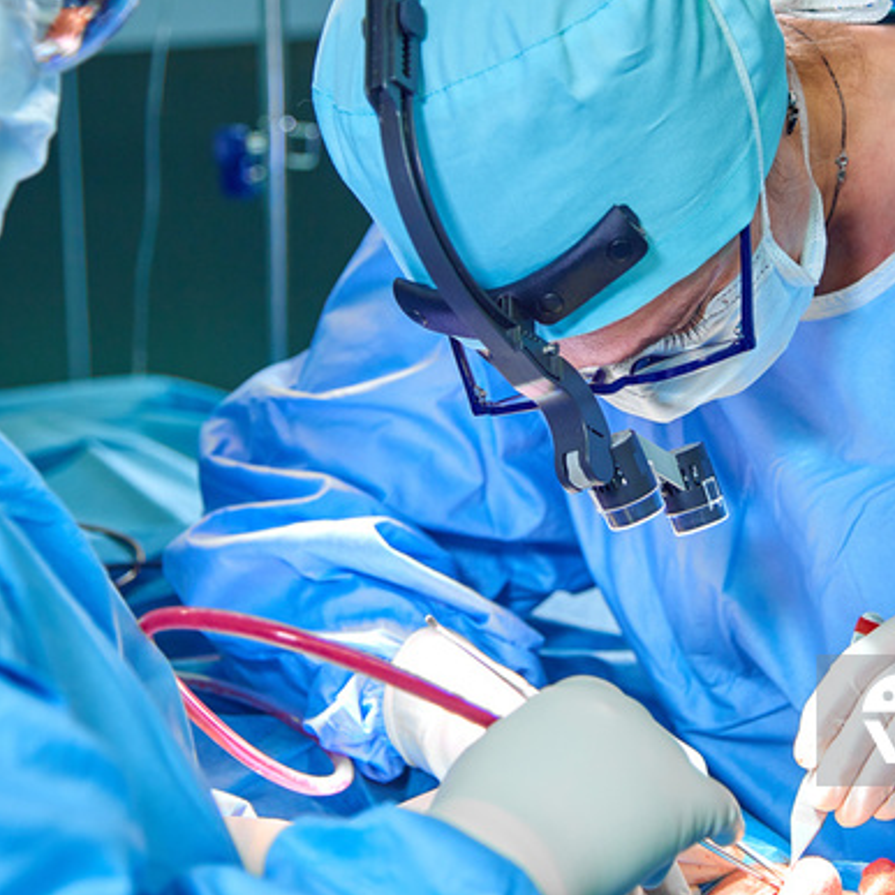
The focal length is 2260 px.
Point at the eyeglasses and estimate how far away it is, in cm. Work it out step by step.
Location: (639, 366)
Edges: (468, 405), (752, 317)
Apparent span = sqrt((752 - 468)^2 + (405 - 317)^2) = 297 px
Real span: about 14.3 cm
Depth = focal length * real span / apparent span = 2260 * 14.3 / 297 = 108.8 cm
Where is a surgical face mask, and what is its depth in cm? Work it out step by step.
Location: (725, 320)
Edges: (655, 422), (822, 213)
Apparent span = sqrt((822 - 655)^2 + (422 - 213)^2) = 268 px
Real span: about 12.9 cm
Depth = focal length * real span / apparent span = 2260 * 12.9 / 268 = 108.8 cm
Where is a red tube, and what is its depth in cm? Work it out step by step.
Location: (308, 648)
Edges: (151, 611), (493, 718)
Apparent span = sqrt((493 - 151)^2 + (718 - 611)^2) = 358 px
Real span: about 17.4 cm
Depth = focal length * real span / apparent span = 2260 * 17.4 / 358 = 109.8 cm
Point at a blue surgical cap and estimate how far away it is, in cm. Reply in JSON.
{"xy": [577, 75], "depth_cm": 98.7}
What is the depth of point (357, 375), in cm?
141.9
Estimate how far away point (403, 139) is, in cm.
98.1
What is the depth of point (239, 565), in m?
1.320
